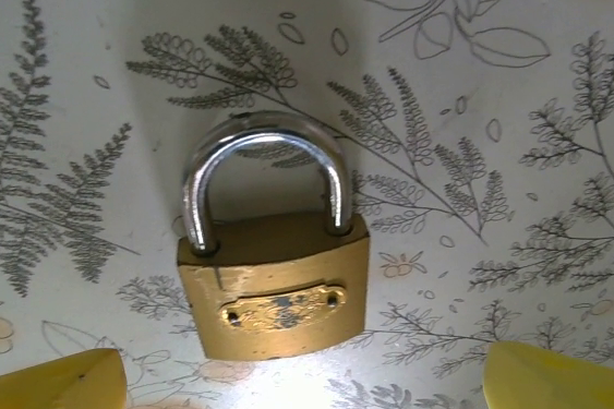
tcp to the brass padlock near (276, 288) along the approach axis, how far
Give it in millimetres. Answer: Around 16 mm.
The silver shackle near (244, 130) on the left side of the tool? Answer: Yes.
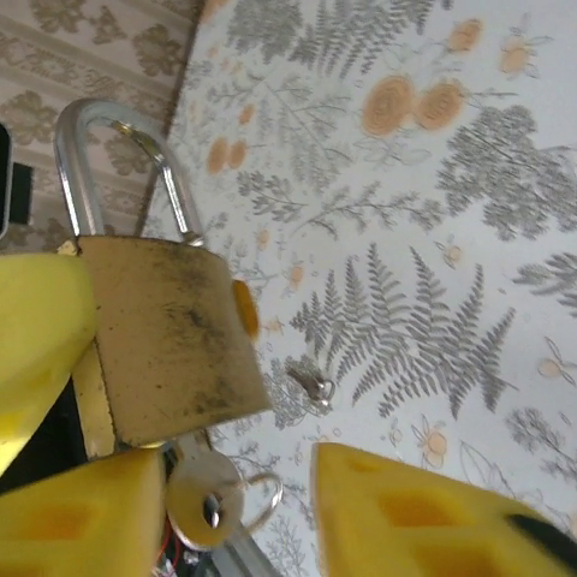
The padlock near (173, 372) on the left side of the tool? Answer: Yes.
